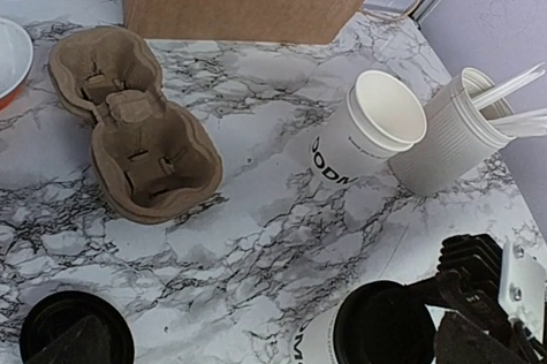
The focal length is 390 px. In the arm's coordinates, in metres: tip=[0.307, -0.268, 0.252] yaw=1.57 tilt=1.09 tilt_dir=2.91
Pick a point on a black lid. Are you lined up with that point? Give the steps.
Black lid: at (384, 326)
Where the gripper would land if lowered straight down: (153, 359)
Error right in the picture ≈ 0.141 m
Error up in the picture ≈ 0.021 m
Picture right, in the arm's axes = (cos(yaw), sin(yaw)) = (cos(1.57), sin(1.57)) = (0.001, 1.000)
Picture up, in the arm's axes = (-sin(yaw), cos(yaw)) = (-1.000, 0.001)
Move = error right × picture right + error up × picture up = 0.141 × (0.001, 1.000) + 0.021 × (-1.000, 0.001) = (-0.021, 0.141) m
Target = tip + move = (0.307, -0.268) + (-0.021, 0.141) = (0.286, -0.127) m
Distance to move = √((-0.021)² + 0.141²) = 0.143 m
Lined up (within 0.02 m)? 0.143 ≥ 0.02, so no
